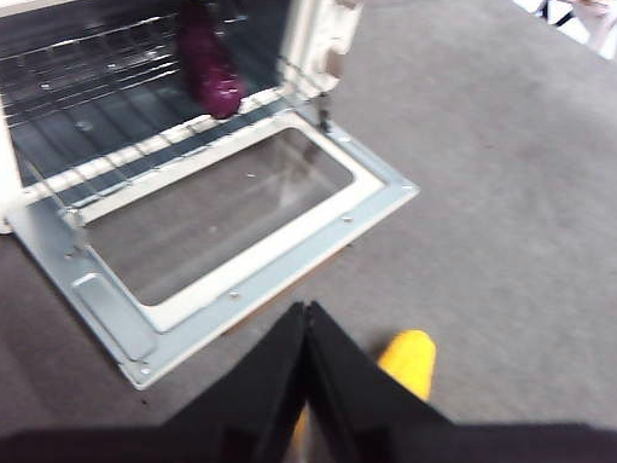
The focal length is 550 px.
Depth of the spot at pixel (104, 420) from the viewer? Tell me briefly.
Somewhere near 361 mm.
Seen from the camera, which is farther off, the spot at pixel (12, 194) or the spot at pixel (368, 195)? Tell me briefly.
It's the spot at pixel (368, 195).
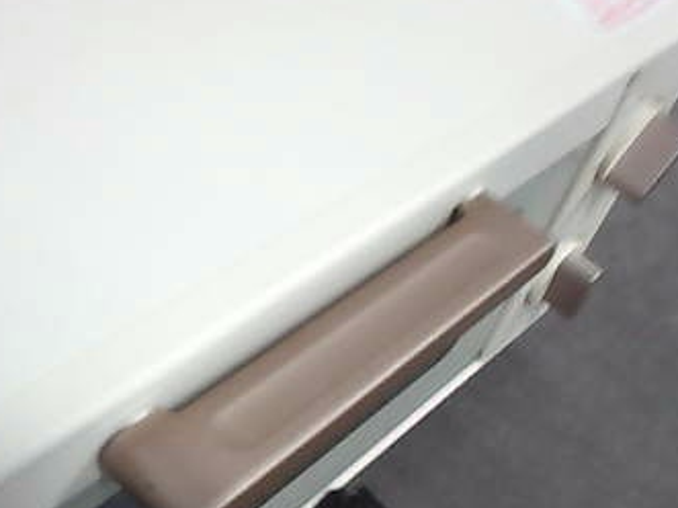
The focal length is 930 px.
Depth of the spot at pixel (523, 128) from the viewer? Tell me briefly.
Somewhere near 267 mm.
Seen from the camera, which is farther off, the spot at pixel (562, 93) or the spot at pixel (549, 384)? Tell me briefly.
It's the spot at pixel (549, 384).
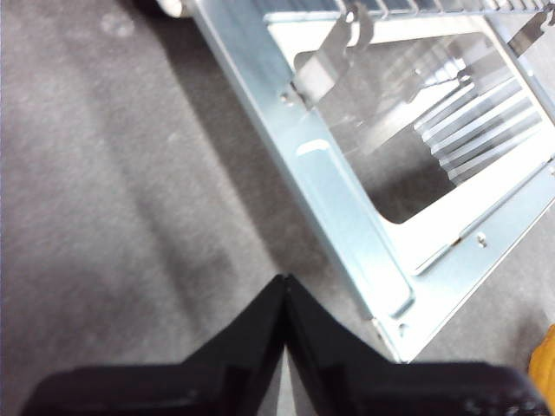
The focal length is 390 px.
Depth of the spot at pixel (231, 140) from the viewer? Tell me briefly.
Somewhere near 202 mm.
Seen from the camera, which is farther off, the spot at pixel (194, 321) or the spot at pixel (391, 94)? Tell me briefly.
It's the spot at pixel (391, 94).
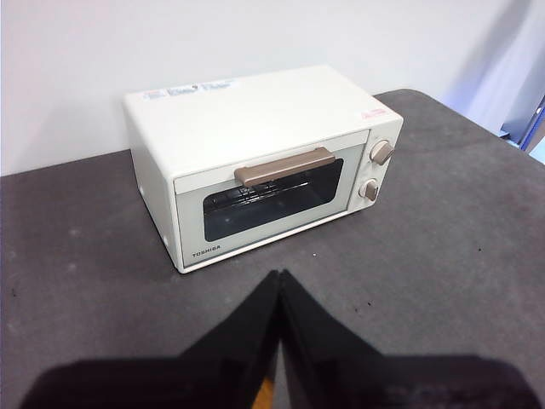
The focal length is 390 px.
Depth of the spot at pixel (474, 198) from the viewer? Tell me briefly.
Somewhere near 783 mm.
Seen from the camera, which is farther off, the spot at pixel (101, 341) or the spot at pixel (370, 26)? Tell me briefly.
It's the spot at pixel (370, 26).
